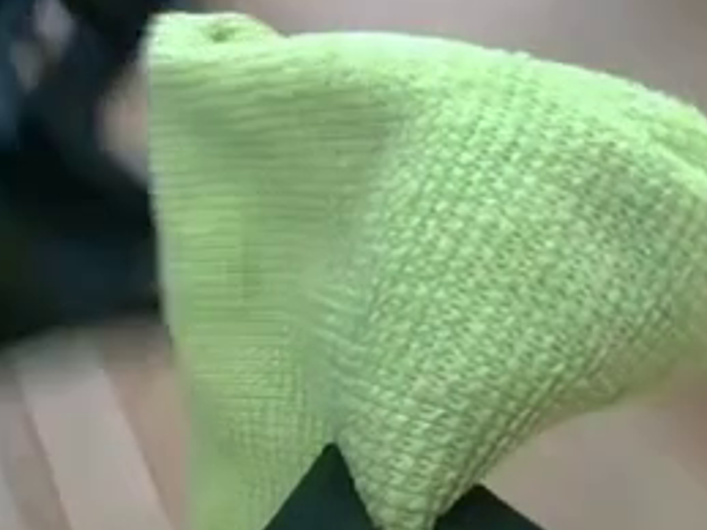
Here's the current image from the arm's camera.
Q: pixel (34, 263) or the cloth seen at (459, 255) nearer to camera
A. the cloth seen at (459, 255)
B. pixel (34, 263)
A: A
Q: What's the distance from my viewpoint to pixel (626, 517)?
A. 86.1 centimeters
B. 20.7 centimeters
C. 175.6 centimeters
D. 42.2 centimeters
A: B
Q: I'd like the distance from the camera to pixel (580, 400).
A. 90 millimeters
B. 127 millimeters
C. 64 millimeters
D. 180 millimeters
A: A
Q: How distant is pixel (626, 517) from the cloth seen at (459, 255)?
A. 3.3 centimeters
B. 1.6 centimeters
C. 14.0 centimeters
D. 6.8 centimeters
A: C
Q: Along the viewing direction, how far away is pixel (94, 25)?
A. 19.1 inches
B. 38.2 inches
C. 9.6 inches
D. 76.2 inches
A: A
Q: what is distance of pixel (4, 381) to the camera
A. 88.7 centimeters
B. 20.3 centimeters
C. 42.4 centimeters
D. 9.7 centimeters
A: C
